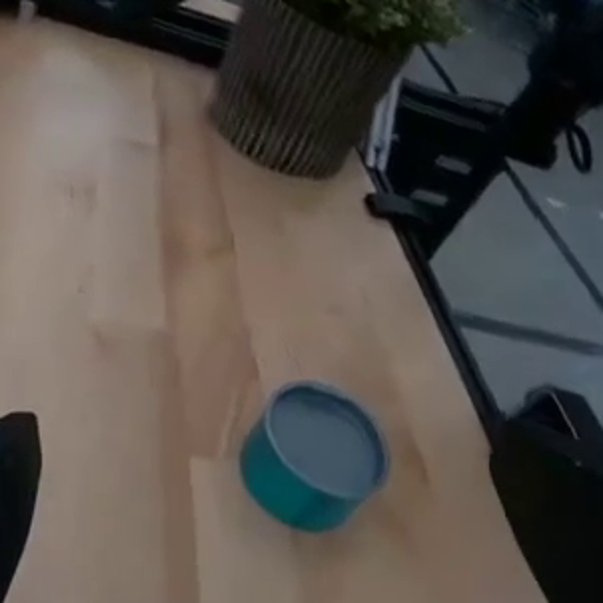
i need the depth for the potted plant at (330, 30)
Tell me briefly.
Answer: I'd estimate 43.3 cm.
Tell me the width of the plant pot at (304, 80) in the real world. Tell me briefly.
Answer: Something like 12.1 cm.
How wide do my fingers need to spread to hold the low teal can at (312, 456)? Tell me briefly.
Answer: 6.9 cm wide.
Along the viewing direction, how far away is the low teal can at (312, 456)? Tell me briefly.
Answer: I'd estimate 29.4 cm.
